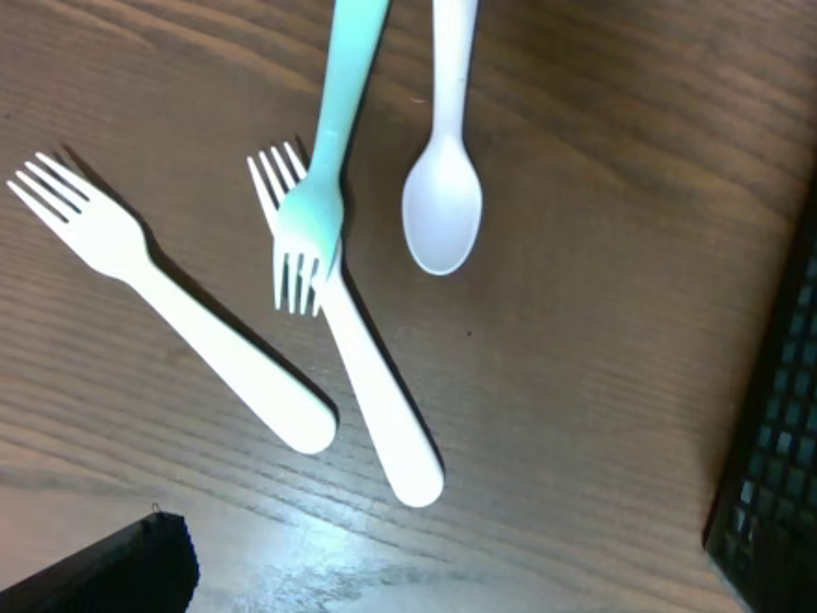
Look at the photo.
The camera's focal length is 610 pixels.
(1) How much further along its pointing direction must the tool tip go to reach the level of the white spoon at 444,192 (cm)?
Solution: 18.1 centimetres
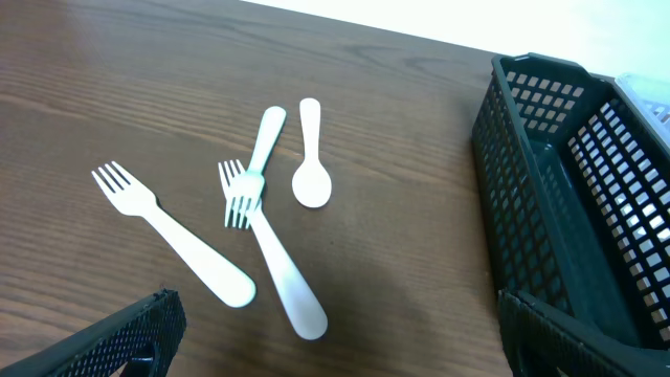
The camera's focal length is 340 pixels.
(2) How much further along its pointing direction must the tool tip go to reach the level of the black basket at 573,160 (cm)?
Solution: 26.4 centimetres
